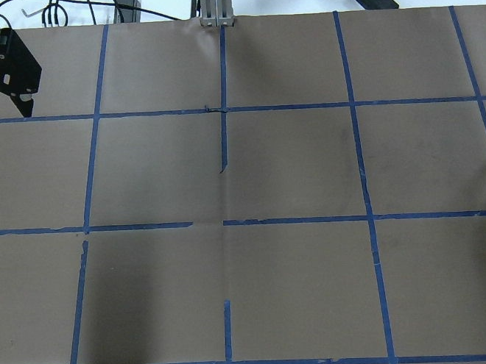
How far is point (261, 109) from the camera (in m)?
0.981
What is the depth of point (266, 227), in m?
0.874
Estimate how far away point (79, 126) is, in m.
0.986
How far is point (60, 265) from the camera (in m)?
0.868
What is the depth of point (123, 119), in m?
0.986
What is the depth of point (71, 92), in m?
1.030
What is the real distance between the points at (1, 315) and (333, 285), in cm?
54.0
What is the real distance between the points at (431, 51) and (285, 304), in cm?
59.3
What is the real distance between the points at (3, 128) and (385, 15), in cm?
79.7
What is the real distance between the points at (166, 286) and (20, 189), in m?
0.334
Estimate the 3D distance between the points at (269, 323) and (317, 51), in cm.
56.5
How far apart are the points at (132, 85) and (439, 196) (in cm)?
61.2
